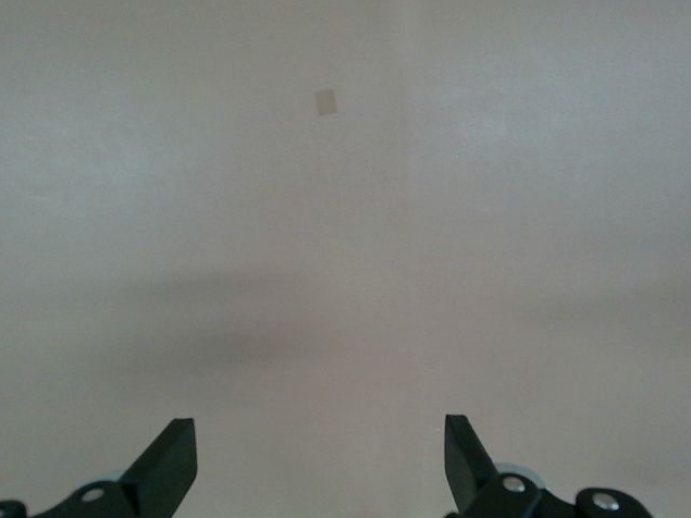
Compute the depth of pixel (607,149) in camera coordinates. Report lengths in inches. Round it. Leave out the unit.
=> 21
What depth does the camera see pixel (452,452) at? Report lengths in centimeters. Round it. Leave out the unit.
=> 14
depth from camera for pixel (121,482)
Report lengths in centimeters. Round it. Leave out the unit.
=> 12
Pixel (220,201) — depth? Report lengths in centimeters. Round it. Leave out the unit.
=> 55
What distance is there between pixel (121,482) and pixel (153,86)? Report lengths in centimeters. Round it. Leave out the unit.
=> 53
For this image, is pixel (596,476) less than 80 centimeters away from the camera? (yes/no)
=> Yes
